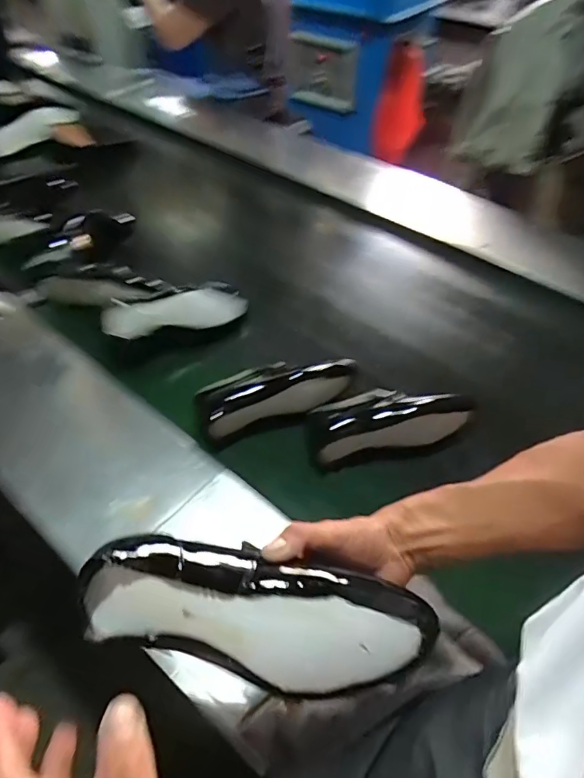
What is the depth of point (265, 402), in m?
0.790
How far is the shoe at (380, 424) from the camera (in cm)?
79.7
